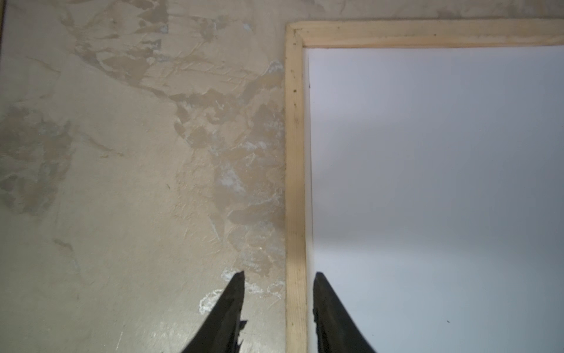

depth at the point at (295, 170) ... 165 mm.
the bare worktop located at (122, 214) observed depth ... 163 mm.
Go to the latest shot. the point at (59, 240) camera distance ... 162 mm.
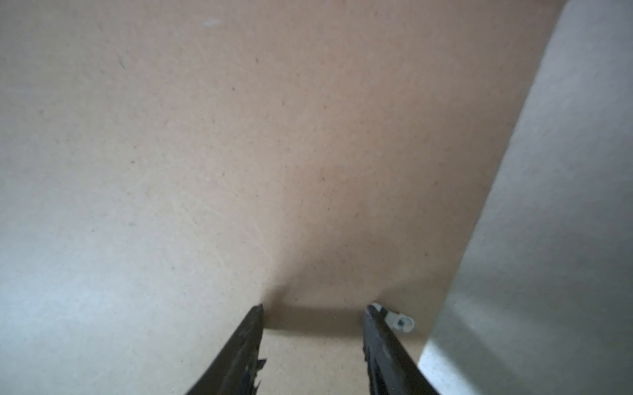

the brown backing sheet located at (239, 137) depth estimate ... 86 mm.
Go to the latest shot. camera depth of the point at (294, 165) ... 88 mm.
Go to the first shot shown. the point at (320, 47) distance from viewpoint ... 178 mm.
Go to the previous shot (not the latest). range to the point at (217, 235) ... 161 mm.
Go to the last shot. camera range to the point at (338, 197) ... 90 mm.
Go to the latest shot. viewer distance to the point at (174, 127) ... 85 mm.
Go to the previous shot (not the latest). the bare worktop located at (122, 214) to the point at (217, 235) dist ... 81 mm.
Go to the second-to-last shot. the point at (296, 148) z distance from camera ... 167 mm.
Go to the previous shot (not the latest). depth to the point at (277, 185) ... 165 mm.
